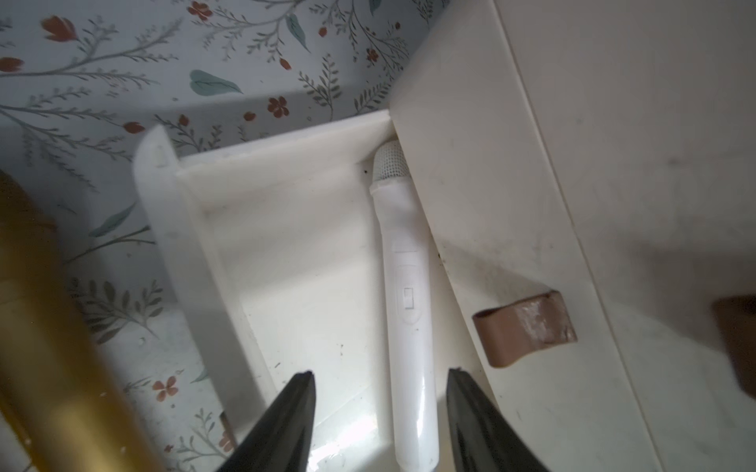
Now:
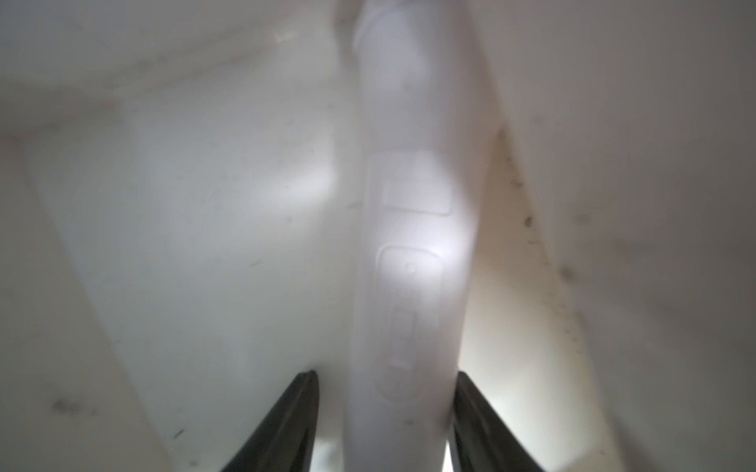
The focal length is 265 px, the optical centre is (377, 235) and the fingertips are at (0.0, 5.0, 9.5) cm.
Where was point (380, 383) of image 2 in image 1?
[403, 318]
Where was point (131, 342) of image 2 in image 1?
[255, 314]
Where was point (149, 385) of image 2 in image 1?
[263, 337]
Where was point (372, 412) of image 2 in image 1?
[401, 330]
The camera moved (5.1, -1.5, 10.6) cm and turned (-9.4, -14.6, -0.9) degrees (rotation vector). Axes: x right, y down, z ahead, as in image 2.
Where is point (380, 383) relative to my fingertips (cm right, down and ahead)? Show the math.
Match in image 1: (403, 318)
Lens distortion: small
Without the rotation = (403, 318) rotated by (9.4, 14.6, 0.9) degrees = (471, 276)
Disparity in y = 276 − 383 = -107 px
Pixels from centre = 276 − 235 = 41 px
Depth = (focal length × move down − pixels from centre × move ahead) / disparity = (265 × (-1.5) − 41 × 10.6) / (-107) = (-397.5 − 434.6) / (-107) = -832.1 / (-107) = 7.8 cm
Right of the camera ≈ 0.1 cm
Down from the camera ≈ 4.1 cm
From the fingertips = (right, down, depth) − fingertips = (0.1, 4.1, 7.8) − (0.0, 5.0, 9.5) = (0.1, -0.9, -1.7) cm
Would the fingertips close on that exact spot? maybe
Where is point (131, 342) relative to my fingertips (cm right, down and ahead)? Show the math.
Match in image 1: (255, 314)
Lens distortion: small
Without the rotation = (255, 314) rotated by (9.4, 14.6, 0.9) degrees = (332, 263)
Disparity in x = 332 − 131 = 201 px
Pixels from centre = 332 − 377 = -45 px
Depth = (focal length × move right − pixels from centre × move ahead) / disparity = (265 × 5.1 − (-45) × 10.6) / 201 = (1351.5 − (-477)) / 201 = 1828.5 / 201 = 9.1 cm
Right of the camera ≈ -8.5 cm
Down from the camera ≈ 3.4 cm
From the fingertips = (right, down, depth) − fingertips = (-8.5, 3.4, 9.1) − (0.0, 5.0, 9.5) = (-8.5, -1.6, -0.4) cm
Would the fingertips close on that exact spot? no
